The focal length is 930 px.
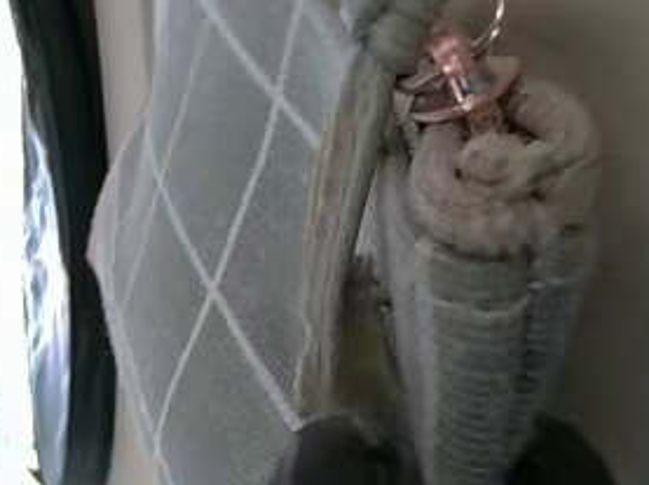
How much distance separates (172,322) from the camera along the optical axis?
0.598 ft

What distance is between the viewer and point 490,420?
7.3 centimetres

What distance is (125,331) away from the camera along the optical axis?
0.21 metres

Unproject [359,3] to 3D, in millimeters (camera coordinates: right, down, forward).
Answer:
(3, -22, 90)

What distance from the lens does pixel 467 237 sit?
71 millimetres

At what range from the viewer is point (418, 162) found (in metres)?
0.08

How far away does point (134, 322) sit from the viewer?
0.20m

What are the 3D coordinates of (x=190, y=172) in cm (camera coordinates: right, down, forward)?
(-2.6, -1.3, 18.3)

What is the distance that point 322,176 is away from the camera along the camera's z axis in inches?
3.66

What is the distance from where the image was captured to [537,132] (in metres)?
0.08

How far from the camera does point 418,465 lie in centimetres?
7.7

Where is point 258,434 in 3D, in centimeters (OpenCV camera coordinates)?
(-1.0, 3.0, 14.4)
